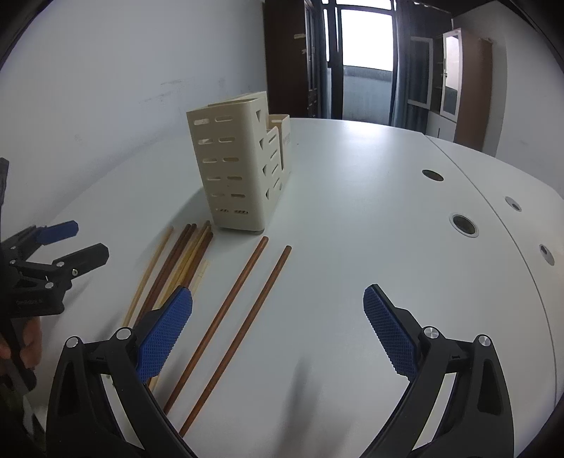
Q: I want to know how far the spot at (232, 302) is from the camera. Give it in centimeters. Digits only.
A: 19.9
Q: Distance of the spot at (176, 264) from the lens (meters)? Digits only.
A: 0.241
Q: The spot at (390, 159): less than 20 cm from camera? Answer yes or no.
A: No.
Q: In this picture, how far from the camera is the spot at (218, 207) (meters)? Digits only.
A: 0.261
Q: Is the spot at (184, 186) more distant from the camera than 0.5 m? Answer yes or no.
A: No.
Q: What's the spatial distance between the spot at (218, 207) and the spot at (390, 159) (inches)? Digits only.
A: 16.0
